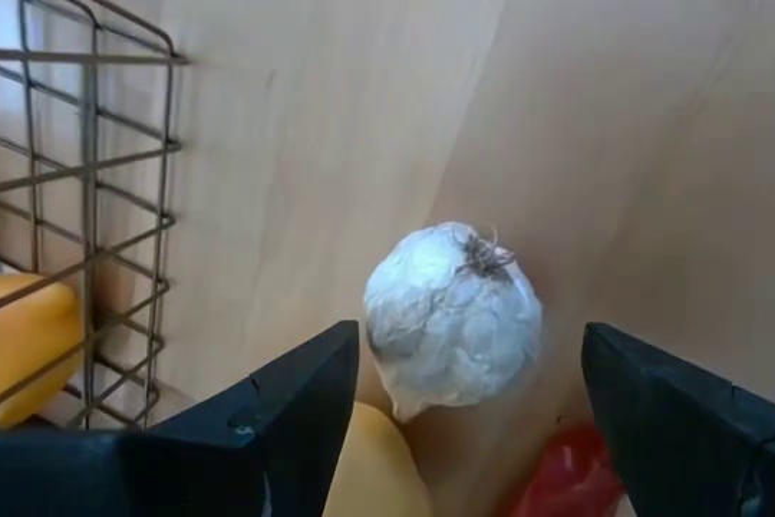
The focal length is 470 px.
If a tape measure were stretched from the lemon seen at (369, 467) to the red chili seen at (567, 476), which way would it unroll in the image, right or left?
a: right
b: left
a: right
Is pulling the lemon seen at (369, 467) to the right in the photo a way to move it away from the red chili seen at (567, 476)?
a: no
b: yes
a: no
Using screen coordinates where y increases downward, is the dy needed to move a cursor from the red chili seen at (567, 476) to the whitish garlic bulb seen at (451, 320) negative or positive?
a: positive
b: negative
b: negative
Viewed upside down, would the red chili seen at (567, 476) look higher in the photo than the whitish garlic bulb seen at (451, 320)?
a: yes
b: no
a: yes
